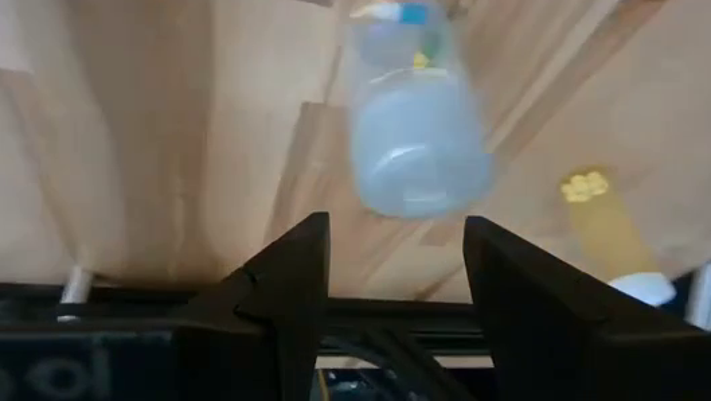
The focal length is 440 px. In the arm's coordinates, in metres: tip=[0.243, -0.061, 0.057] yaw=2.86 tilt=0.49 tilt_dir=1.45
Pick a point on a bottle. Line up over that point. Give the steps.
Bottle: pixel (410, 137)
Spot straight below the gripper: (375, 77)
Error right in the picture ≈ 0.001 m
Error up in the picture ≈ 0.025 m (measured in the arm's xy plane; from this camera angle, the point appears below the landing spot)
Picture right, in the arm's axes = (cos(yaw), sin(yaw)) = (cos(2.86), sin(2.86)) = (-0.961, 0.278)
Picture up, in the arm's axes = (-sin(yaw), cos(yaw)) = (-0.278, -0.961)
Move = error right × picture right + error up × picture up = 0.001 × (-0.961, 0.278) + 0.025 × (-0.278, -0.961) = (-0.008, -0.024) m
Target = tip + move = (0.243, -0.061) + (-0.008, -0.024) = (0.235, -0.085) m
Length of the move = √((-0.008)² + (-0.024)²) = 0.025 m
Lined up to begin with (within 0.02 m)? 0.025 ≥ 0.02, so no
